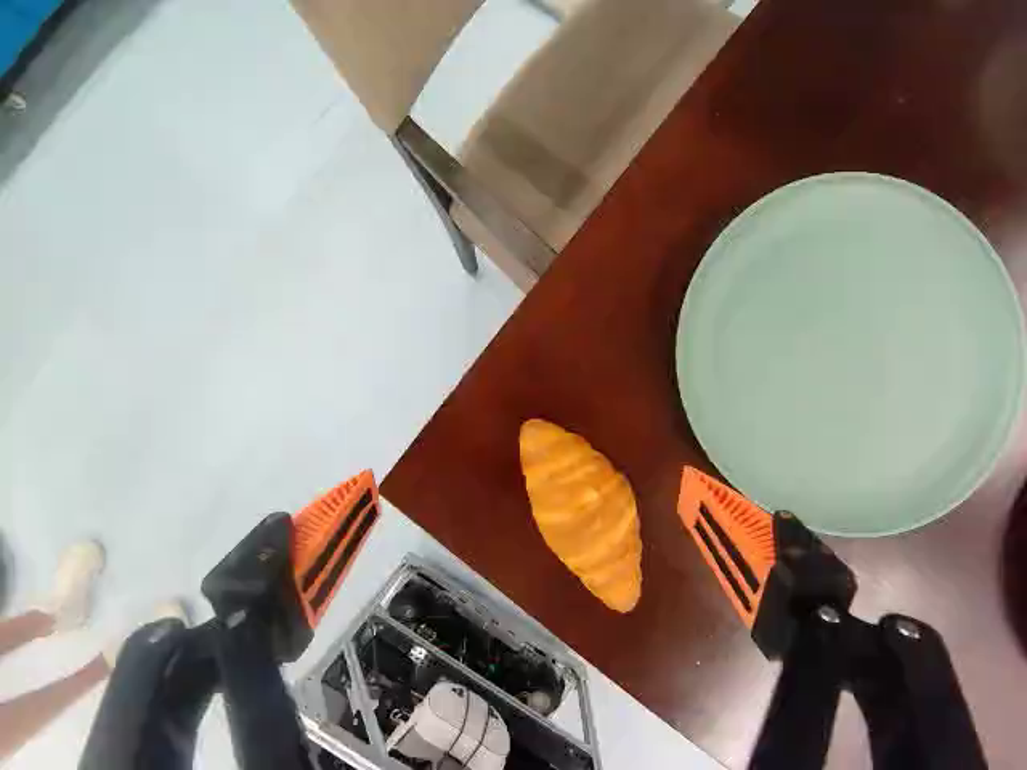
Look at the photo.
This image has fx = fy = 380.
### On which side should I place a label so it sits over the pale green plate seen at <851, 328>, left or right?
right

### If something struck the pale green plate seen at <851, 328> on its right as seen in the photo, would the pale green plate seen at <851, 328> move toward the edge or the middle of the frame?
the middle

